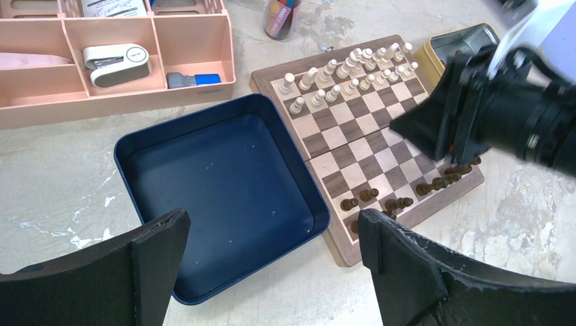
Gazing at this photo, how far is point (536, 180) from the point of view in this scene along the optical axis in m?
0.538

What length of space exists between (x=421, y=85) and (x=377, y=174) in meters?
0.191

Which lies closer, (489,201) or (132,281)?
(132,281)

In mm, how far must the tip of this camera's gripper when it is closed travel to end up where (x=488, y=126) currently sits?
195

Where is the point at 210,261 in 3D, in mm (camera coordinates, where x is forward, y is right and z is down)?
(333, -94, 110)

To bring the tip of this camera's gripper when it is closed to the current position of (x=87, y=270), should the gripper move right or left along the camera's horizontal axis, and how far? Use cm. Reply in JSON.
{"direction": "left", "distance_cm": 4.4}

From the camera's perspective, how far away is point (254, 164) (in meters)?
0.384

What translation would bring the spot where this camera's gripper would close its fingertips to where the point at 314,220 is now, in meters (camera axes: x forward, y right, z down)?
(0.235, 0.036, 0.046)

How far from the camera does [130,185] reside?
1.090 ft

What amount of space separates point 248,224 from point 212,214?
1.73 inches

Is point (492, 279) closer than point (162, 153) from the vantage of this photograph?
Yes

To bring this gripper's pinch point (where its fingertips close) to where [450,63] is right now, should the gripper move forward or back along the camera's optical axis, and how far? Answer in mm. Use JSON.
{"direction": "forward", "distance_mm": 89}

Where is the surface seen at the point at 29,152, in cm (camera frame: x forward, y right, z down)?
(31.4, -28.6, -1.5)

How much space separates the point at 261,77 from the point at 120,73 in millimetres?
169

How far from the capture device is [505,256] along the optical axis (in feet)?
1.524

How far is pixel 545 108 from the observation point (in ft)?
0.677

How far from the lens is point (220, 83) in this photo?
36.0cm

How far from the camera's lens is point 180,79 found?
0.354 metres

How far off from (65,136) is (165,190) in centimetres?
12.6

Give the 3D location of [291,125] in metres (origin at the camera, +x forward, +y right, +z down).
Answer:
(0.389, -0.002, -0.053)

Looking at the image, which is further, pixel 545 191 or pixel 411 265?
pixel 545 191

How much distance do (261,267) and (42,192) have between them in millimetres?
246

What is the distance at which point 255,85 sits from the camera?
400 millimetres

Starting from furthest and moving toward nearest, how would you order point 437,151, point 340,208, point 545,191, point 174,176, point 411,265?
point 545,191 → point 340,208 → point 174,176 → point 437,151 → point 411,265

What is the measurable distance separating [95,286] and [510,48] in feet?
0.909

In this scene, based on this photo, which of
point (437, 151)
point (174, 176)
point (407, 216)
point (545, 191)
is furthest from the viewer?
point (545, 191)

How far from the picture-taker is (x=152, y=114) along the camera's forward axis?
1.196 feet
